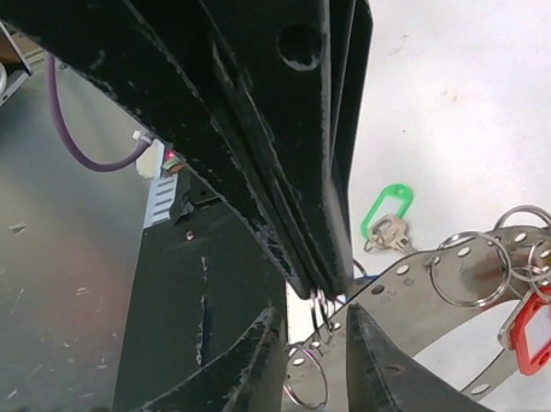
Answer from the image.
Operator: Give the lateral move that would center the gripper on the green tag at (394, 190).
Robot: 5.4 cm to the right
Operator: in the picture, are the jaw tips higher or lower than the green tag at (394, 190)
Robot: lower
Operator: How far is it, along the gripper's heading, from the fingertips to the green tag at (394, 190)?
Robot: 18.7 cm
